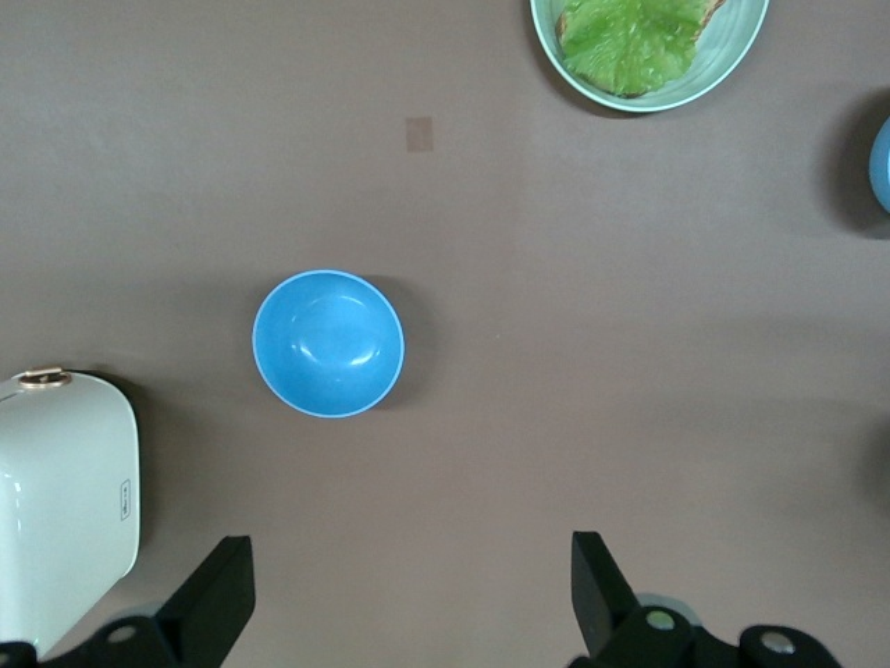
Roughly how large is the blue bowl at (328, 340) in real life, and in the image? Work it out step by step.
Physical size ≈ 13.5 cm
Opposite edges: (253, 343), (403, 343)
Size in pixels = 403 - 253 = 150 px
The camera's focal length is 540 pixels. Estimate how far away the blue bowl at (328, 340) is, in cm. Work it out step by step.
Depth = focal length × physical size / size in pixels = 540 × 13.5 / 150 = 48.6 cm
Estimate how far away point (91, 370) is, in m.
0.54
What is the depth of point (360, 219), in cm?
50.7
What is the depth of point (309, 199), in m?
0.50
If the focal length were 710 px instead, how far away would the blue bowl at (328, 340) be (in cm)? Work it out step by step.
Depth = focal length × physical size / size in pixels = 710 × 13.5 / 150 = 63.9 cm
